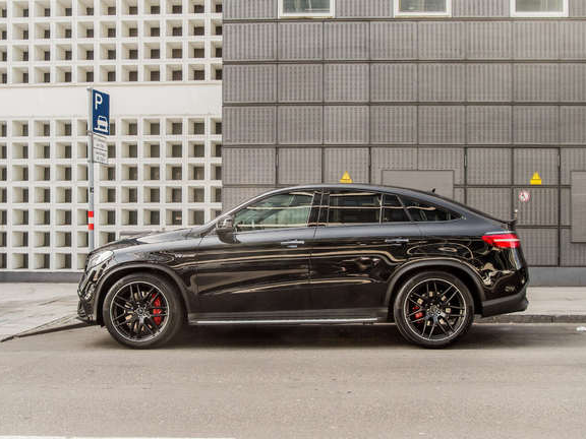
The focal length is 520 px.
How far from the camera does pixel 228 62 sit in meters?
10.6

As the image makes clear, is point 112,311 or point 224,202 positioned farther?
point 224,202

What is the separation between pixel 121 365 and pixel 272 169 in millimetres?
6174

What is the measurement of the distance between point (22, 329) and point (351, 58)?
7.63m

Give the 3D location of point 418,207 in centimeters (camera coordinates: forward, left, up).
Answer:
(562, -136, 13)

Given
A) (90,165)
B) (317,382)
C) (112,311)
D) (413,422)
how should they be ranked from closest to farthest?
(413,422) → (317,382) → (112,311) → (90,165)

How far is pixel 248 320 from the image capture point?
18.1 feet

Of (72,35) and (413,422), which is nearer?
(413,422)

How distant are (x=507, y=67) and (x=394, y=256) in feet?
22.5

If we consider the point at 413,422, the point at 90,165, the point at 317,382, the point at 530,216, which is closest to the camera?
the point at 413,422

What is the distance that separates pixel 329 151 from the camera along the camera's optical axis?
10.5 meters

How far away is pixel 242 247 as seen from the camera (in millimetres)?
5494

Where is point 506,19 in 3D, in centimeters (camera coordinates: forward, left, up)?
(1042, -427, 400)

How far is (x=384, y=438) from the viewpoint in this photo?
10.6 ft

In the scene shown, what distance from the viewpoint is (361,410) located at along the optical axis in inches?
147

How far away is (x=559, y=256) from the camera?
10276 millimetres

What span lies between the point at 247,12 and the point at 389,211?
6776 millimetres

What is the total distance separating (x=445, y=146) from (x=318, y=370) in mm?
6875

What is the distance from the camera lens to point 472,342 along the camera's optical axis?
5.86 metres

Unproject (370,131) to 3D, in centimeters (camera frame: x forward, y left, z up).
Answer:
(1048, -157, 177)

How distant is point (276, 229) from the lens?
220 inches

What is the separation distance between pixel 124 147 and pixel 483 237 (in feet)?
27.4

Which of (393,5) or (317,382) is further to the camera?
(393,5)
